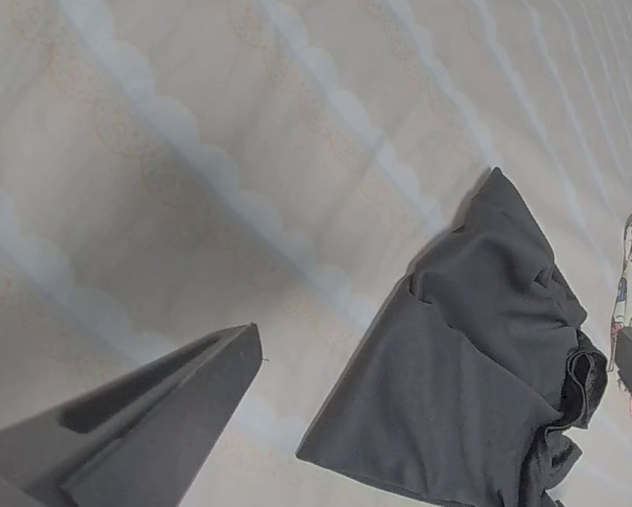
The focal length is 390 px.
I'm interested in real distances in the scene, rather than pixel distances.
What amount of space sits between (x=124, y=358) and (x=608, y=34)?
0.651m

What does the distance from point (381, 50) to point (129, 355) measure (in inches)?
8.06

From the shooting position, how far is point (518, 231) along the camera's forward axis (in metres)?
0.248

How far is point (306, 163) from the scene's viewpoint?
199mm

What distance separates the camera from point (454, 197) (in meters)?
0.255

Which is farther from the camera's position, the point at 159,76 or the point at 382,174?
the point at 382,174

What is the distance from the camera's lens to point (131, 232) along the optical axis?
0.163 metres

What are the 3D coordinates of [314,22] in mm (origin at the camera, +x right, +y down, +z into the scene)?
(-7, -121, 186)

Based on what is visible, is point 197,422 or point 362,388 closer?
point 197,422

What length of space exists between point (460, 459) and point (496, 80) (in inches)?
11.81

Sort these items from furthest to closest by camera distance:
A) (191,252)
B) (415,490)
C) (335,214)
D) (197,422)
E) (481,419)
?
(481,419) → (415,490) → (335,214) → (191,252) → (197,422)

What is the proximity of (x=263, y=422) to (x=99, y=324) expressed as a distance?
0.092 meters

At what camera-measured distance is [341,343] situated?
0.224 m

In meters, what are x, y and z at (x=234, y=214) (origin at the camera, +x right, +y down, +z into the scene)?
(-0.038, -0.017, 0.185)

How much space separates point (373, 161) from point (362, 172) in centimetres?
1.0

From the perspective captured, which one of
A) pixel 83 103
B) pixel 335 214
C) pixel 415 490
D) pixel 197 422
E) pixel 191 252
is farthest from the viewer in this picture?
pixel 415 490

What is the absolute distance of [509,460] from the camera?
315 millimetres

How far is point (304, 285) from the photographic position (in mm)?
207

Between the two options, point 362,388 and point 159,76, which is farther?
point 362,388

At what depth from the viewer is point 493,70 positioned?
0.261 m

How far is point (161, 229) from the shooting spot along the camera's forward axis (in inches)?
6.65

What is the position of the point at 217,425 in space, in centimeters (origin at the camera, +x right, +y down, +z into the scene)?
(-2.4, 4.0, 9.2)

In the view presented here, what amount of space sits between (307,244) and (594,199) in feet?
1.239
